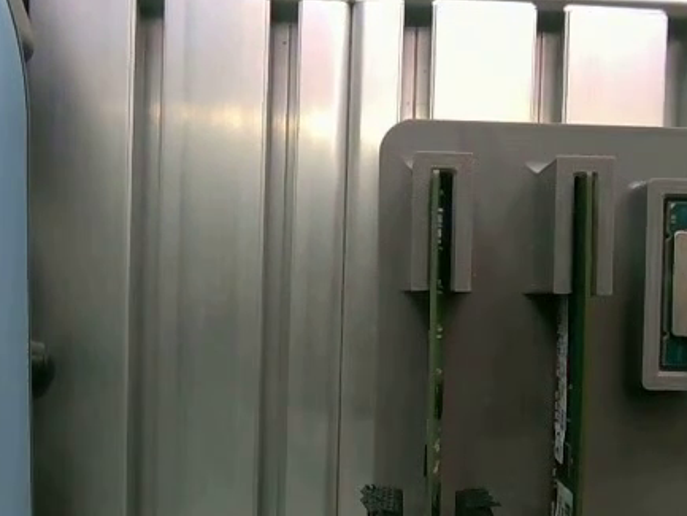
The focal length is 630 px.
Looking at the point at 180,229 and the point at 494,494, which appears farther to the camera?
the point at 180,229

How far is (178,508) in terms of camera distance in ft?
0.618

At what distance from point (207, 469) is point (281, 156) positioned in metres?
0.097

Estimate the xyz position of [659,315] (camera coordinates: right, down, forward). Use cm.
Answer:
(8.6, 1.5, 16.2)

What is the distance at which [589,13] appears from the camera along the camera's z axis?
7.39 inches

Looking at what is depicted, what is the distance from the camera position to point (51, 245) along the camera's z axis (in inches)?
7.66

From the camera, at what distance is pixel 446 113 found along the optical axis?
188 millimetres

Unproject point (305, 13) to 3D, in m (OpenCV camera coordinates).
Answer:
(-0.011, -0.072, 0.194)

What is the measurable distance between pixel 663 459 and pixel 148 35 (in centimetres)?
20.0

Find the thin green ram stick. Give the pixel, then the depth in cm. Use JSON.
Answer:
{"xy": [435, 383], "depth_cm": 16.1}

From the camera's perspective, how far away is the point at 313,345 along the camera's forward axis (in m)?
0.188

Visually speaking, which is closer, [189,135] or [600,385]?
[600,385]

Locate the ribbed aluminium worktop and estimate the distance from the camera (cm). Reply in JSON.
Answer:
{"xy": [214, 242], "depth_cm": 19.2}

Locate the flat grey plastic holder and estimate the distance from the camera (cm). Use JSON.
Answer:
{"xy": [508, 400], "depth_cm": 17.5}

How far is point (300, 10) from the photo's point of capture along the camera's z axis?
195mm

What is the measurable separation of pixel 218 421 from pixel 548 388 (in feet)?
0.323

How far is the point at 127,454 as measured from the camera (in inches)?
7.48

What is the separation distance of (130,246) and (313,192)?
56 mm

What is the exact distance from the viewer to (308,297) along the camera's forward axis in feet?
0.620
